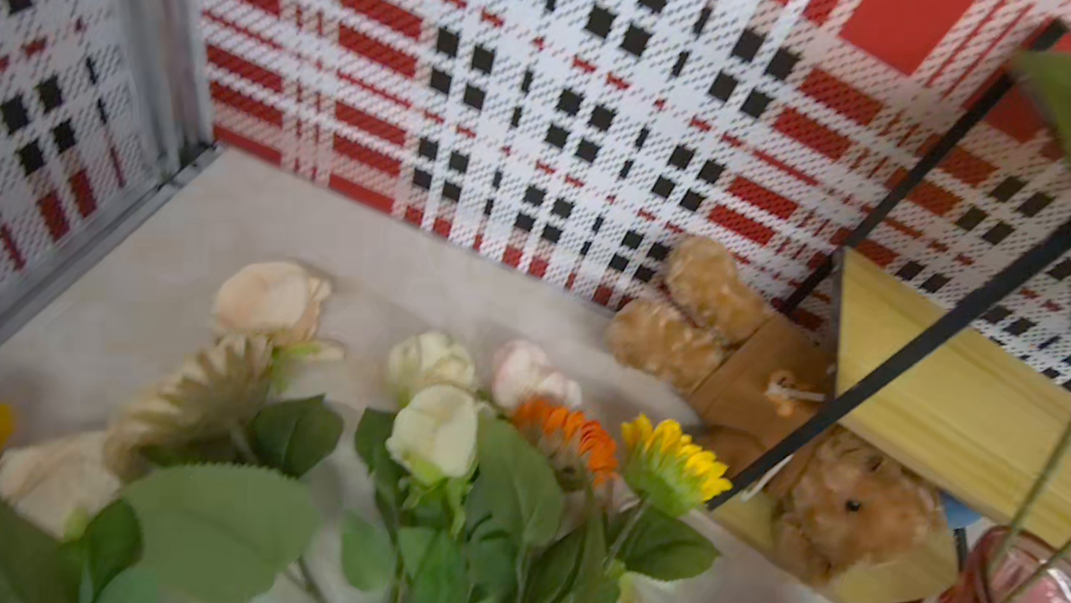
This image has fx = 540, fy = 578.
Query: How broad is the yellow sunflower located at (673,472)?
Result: 5.5 centimeters
